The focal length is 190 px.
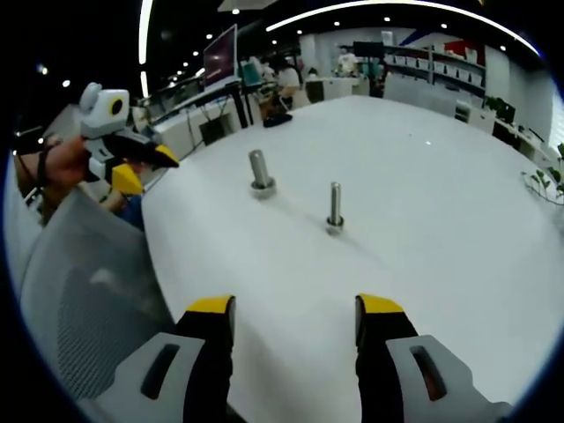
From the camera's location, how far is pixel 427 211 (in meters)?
0.195

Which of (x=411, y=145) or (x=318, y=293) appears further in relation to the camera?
(x=411, y=145)

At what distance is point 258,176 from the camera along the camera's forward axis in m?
0.256

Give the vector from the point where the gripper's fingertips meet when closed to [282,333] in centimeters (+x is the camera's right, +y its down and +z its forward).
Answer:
(-0.9, 3.6, 0.5)

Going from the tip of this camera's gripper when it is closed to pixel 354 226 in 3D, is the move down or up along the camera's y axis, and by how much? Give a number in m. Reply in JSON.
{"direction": "up", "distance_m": 0.049}

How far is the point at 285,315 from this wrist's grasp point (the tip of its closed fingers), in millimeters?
30

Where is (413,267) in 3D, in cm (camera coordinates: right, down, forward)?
(12.3, 5.2, 14.8)

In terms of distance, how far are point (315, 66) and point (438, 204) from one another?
13.466 feet

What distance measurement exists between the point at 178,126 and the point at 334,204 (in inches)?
86.25

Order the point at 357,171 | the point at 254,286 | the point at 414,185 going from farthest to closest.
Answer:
the point at 357,171 > the point at 414,185 > the point at 254,286

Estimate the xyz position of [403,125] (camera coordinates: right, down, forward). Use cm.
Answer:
(35.4, -27.4, 44.8)

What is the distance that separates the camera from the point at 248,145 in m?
0.453

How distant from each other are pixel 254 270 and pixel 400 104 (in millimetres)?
1032

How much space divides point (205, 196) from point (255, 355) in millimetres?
262

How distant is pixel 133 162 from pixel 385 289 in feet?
1.205

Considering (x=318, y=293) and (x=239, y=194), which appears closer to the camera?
(x=318, y=293)

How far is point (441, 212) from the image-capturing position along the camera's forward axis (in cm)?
18.8

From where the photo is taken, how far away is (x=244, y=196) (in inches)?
11.03

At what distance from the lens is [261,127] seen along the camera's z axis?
569 millimetres

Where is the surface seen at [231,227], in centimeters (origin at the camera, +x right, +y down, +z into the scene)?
(-7.4, 1.7, 23.4)

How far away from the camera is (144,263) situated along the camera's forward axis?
22.7cm

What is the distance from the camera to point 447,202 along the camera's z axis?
19.9 centimetres

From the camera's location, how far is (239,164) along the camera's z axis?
37.4cm

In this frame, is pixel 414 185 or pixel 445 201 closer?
pixel 445 201

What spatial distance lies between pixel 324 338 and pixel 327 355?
1.5 centimetres

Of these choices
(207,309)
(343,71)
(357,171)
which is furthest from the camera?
(343,71)

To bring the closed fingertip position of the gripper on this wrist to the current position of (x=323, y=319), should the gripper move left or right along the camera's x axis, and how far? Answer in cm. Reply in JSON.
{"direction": "right", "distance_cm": 2.5}
